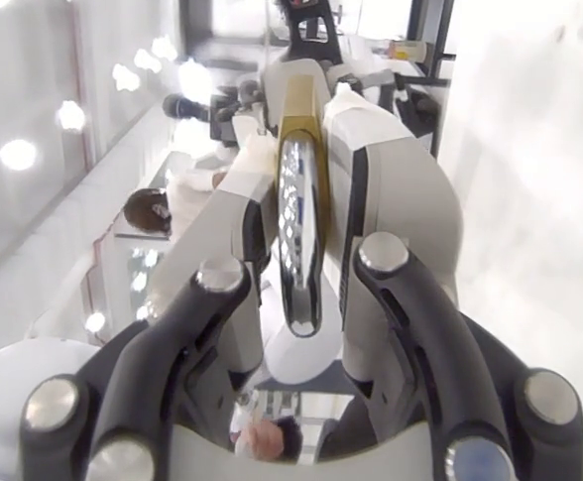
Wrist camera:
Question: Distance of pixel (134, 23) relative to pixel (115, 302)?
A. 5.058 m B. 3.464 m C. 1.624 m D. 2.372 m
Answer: B. 3.464 m

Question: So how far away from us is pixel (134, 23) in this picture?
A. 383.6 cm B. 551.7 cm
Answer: B. 551.7 cm

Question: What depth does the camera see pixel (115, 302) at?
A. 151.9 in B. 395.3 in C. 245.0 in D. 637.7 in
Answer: C. 245.0 in

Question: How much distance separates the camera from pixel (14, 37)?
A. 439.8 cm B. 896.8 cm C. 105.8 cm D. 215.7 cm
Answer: A. 439.8 cm

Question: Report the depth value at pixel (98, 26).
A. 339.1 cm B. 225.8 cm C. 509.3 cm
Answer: C. 509.3 cm

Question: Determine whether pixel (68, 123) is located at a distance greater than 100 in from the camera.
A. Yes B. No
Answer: A. Yes

